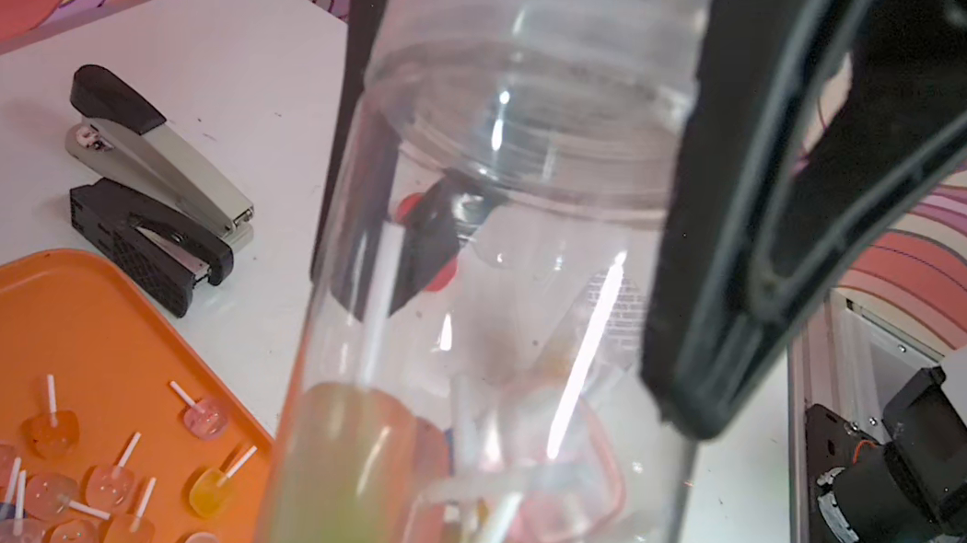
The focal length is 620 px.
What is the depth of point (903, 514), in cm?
41.7
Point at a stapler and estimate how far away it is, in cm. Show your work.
Pixel: (164, 213)
Edges: (89, 240), (183, 139)
Size in the image = √((183 − 89)² + (240 − 139)²) = 138 px
True size ≈ 8.9 cm
Depth = focal length × true size / size in the image = 620 × 8.9 / 138 = 40.0 cm
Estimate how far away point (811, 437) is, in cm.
52.5
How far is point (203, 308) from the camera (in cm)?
41.1
